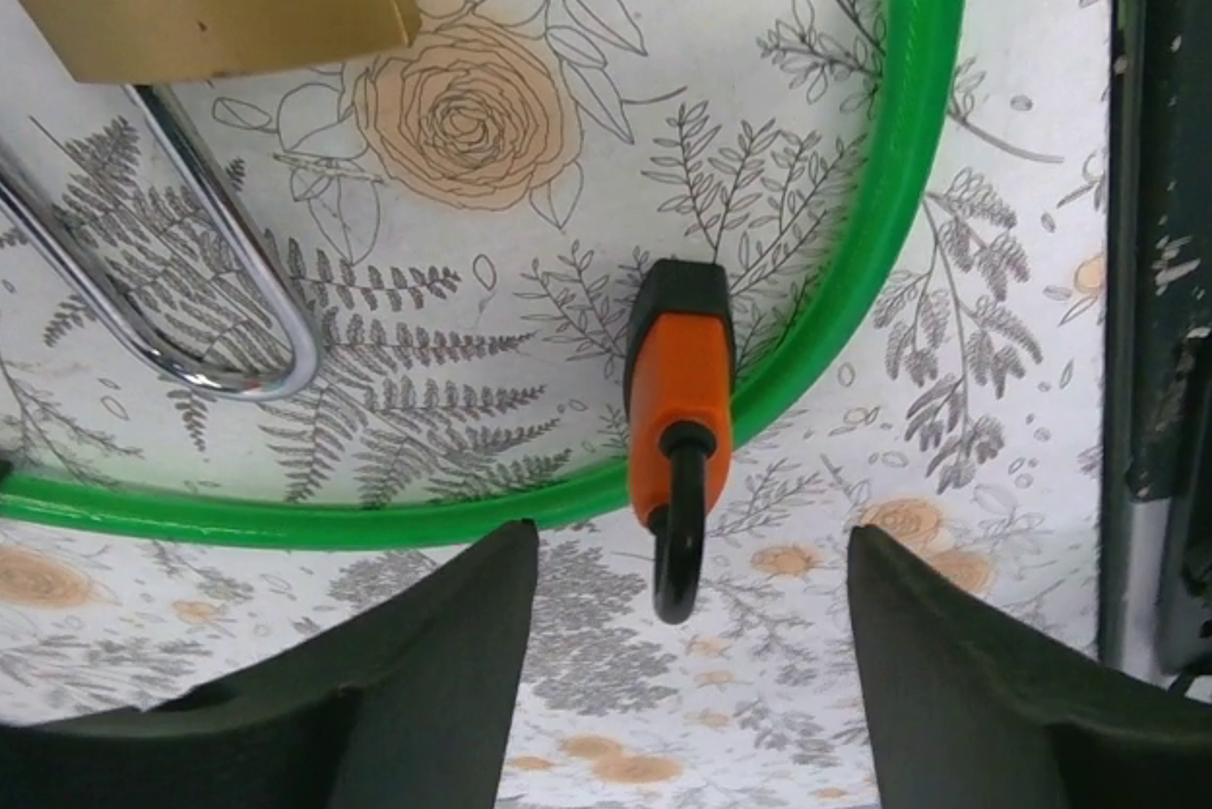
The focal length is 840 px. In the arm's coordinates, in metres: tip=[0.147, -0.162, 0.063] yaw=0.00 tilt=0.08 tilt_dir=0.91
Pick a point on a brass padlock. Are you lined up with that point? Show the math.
Brass padlock: at (148, 16)
Where the gripper would land: (691, 527)
Offset right in the image ≈ -0.078 m
Offset up in the image ≈ 0.076 m
Image right, in the arm's axes = (cos(yaw), sin(yaw)) = (cos(0.00), sin(0.00)) = (1.000, 0.000)
Image up, in the arm's axes = (-sin(yaw), cos(yaw)) = (0.000, 1.000)
Move = offset right * image right + offset up * image up = -0.078 * (1.000, 0.000) + 0.076 * (0.000, 1.000) = (-0.078, 0.076) m
Goal = tip + move = (0.147, -0.162) + (-0.078, 0.076) = (0.069, -0.086) m
Distance to move = sqrt((-0.078)^2 + 0.076^2) = 0.109 m
Lined up (within 0.02 m)? 0.109 >= 0.02, so no
